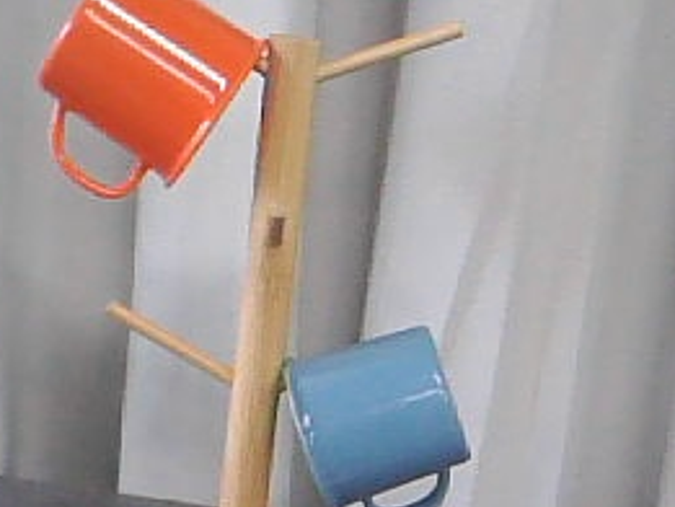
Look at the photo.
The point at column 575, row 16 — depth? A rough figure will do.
65cm from the camera.
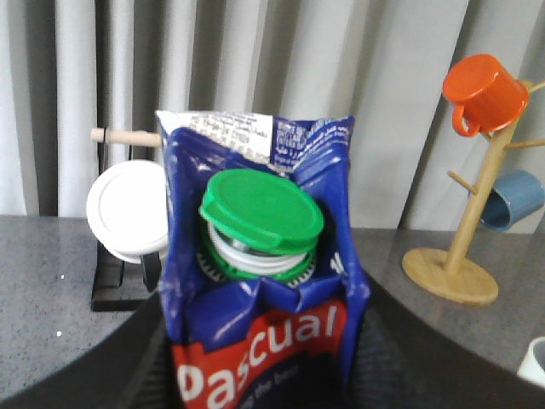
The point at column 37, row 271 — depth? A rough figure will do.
47cm from the camera.
